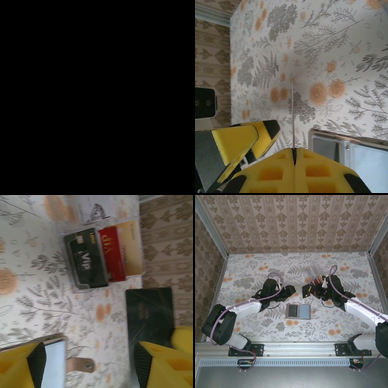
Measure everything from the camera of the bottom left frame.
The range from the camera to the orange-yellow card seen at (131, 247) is 26 cm.
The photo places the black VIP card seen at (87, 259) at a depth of 24 cm.
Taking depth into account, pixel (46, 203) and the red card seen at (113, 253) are 12 cm apart.
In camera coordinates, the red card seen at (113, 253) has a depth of 25 cm.
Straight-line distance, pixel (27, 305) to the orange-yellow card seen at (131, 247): 19 cm.
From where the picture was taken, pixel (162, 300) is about 15 cm away.
